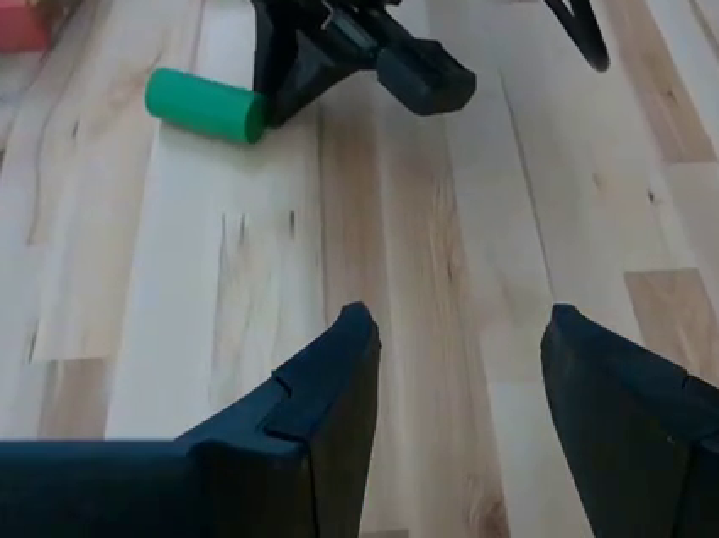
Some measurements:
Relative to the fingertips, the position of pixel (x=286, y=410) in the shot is lower.
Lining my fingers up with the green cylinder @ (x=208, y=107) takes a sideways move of 12.3 cm to the left.
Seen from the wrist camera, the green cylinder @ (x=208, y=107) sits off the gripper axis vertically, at 2.0 cm up.
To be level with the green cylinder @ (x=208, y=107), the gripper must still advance 21.7 cm.
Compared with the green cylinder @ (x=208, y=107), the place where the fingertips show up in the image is lower.
